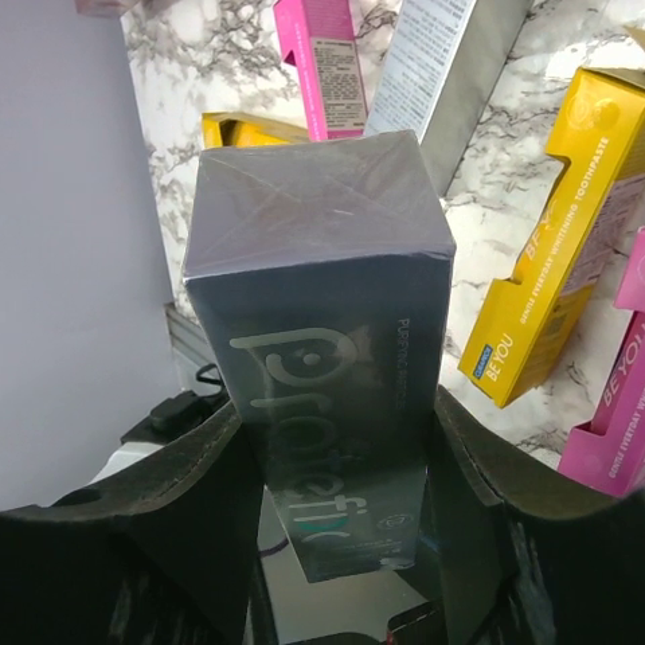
width of the long silver-grey toothpaste carton at <321, 247> in scene - 4.1 cm
